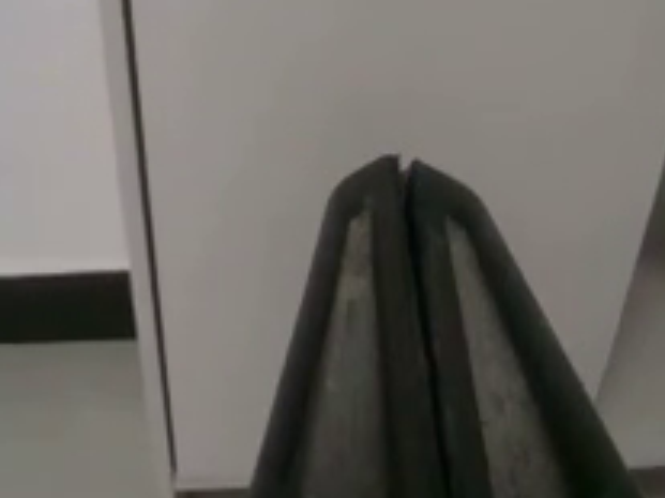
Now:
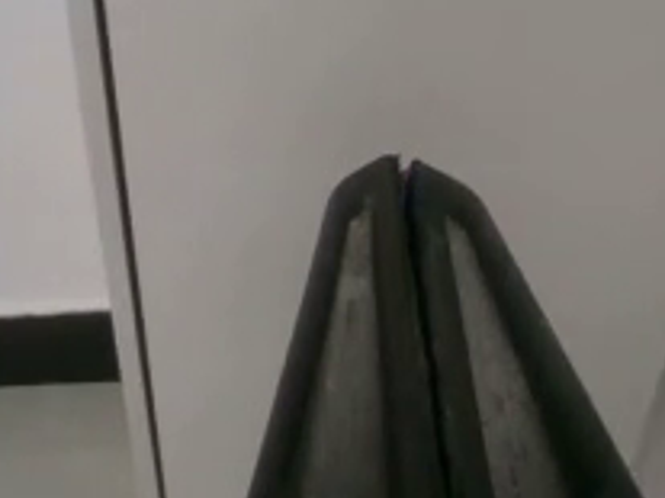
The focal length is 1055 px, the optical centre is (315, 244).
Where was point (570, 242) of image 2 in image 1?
[535, 189]
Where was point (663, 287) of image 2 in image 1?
[620, 232]
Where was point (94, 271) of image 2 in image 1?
[102, 233]
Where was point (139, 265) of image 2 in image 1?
[153, 205]
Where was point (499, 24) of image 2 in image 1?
out of view
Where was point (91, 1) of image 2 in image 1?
out of view
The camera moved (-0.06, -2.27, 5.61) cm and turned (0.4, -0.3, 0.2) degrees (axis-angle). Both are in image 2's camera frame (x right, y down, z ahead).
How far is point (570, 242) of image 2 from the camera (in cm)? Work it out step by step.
In image 1: (535, 189)
Lens distortion: small
Corrected for the turn = (535, 189) rotated by (-0.4, 0.3, -0.2) degrees = (541, 196)
Disparity in y = 196 - 242 = -46 px
Pixels from centre = 196 - 244 = -48 px
Depth = (focal length · move down - pixels from centre · move ahead) / disparity = (1055 · (-2.27) - (-48) · 5.61) / (-46) = (-2394.85 - (-269.28)) / (-46) = -2125.57 / (-46) = 46.2 cm
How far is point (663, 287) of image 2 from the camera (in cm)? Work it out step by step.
In image 1: (620, 232)
Lens distortion: small
Corrected for the turn = (620, 232) rotated by (-0.4, 0.3, -0.2) degrees = (626, 238)
Disparity in y = 238 - 287 = -49 px
Pixels from centre = 238 - 244 = -6 px
Depth = (focal length · move down - pixels from centre · move ahead) / disparity = (1055 · (-2.27) - (-6) · 5.61) / (-49) = (-2394.85 - (-33.66)) / (-49) = -2361.19 / (-49) = 48.2 cm
